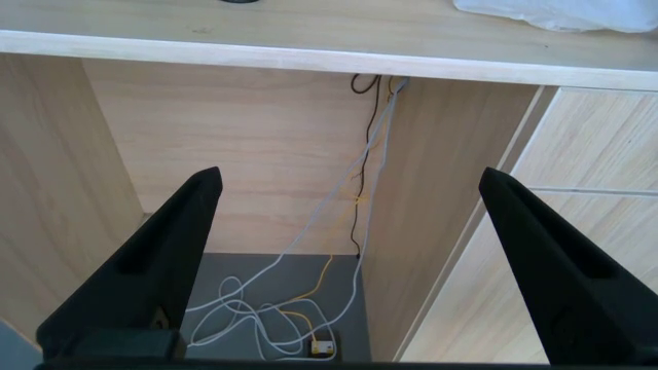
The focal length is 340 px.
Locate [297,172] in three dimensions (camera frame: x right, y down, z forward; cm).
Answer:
(-9.8, -5.1, 102.1)

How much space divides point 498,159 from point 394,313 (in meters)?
0.546

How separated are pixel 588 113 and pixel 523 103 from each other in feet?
0.217

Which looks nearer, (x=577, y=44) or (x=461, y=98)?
(x=577, y=44)

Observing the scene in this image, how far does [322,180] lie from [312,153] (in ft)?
0.351

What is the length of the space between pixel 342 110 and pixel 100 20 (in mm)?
648

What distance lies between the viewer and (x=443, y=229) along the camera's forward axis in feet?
1.875

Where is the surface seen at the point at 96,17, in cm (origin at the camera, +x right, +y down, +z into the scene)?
(-20.3, -14.8, 29.0)

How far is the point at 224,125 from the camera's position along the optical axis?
0.901 metres

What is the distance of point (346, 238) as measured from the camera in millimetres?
1229

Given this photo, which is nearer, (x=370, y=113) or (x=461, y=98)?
(x=461, y=98)

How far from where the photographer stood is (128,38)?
251mm

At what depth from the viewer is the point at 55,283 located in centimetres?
74.5

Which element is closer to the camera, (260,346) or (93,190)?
(93,190)

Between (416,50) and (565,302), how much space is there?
0.800 feet

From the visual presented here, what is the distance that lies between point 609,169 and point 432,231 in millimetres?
292

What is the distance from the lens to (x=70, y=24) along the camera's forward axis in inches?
10.65

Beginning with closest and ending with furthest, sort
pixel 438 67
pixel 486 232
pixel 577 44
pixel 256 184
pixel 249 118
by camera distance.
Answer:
pixel 438 67, pixel 577 44, pixel 486 232, pixel 249 118, pixel 256 184

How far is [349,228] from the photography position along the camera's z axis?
1.193 m

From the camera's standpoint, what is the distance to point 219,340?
1.074 metres

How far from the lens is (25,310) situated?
0.668m

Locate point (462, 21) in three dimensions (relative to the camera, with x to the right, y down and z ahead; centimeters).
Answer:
(15.3, -19.5, 39.0)

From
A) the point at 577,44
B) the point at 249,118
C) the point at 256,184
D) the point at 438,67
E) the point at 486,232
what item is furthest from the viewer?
the point at 256,184
